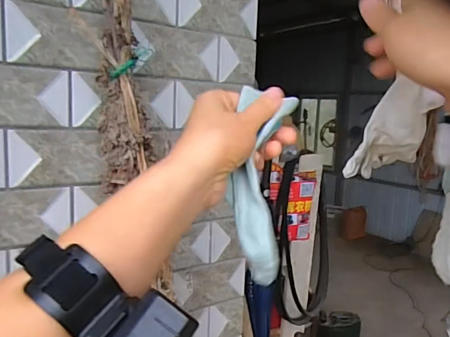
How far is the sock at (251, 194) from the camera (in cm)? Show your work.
Opposite edges: (285, 97), (262, 285)
Physical size ≈ 15.4 cm
Size in the image = √((285 − 262)² + (285 − 97)²) = 189 px
Focal length ≈ 420 px
Distance = focal length × physical size ÷ size in the image = 420 × 15.4 ÷ 189 = 34.2 cm
